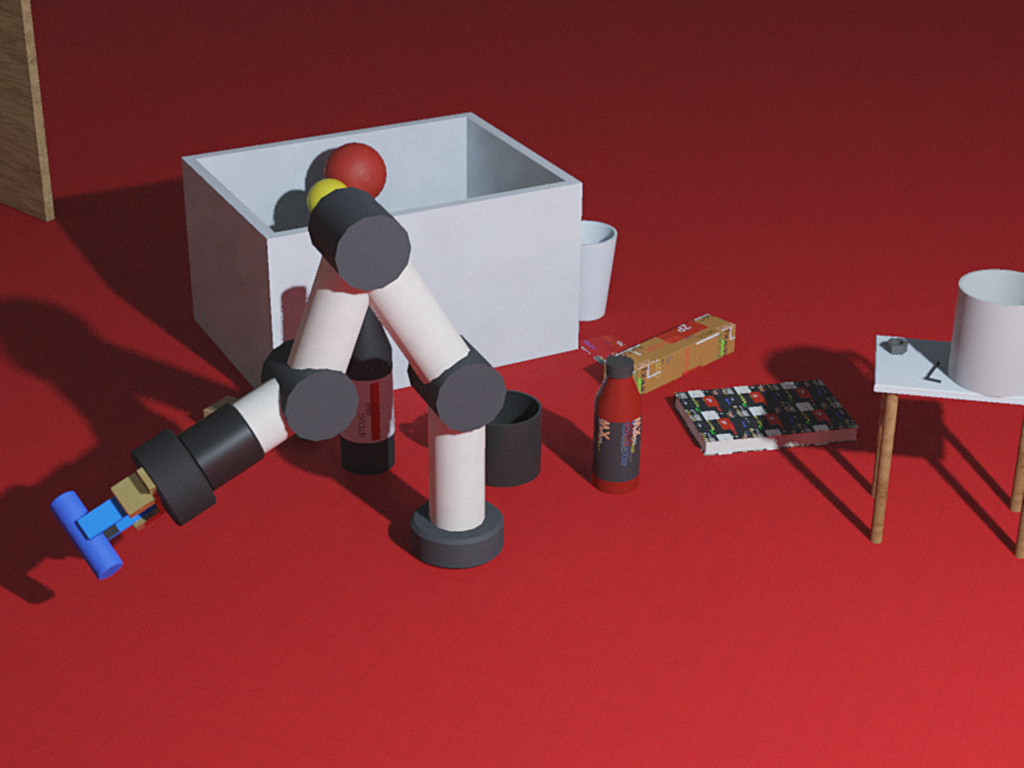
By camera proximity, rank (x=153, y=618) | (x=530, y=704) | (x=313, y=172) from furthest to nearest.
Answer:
(x=313, y=172)
(x=153, y=618)
(x=530, y=704)

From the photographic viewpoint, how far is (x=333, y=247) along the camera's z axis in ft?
5.311

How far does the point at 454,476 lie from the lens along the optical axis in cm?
178.5

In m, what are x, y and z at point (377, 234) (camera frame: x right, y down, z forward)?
(-0.120, -0.134, 1.621)

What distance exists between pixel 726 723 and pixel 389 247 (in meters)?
0.517

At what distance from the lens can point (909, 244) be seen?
259.0 cm

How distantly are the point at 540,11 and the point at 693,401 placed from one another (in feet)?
5.837

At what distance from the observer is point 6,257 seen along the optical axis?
8.280ft

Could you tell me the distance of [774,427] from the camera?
205.1 cm

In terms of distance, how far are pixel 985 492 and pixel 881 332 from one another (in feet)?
1.344

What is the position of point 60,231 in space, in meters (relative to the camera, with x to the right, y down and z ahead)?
(-0.650, -0.220, 2.611)

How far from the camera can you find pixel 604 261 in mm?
2312

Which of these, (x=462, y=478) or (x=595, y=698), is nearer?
(x=595, y=698)

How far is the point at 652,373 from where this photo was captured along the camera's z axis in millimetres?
2159

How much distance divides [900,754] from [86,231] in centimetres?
151.6

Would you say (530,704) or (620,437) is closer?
(530,704)

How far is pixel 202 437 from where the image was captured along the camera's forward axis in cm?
167.9
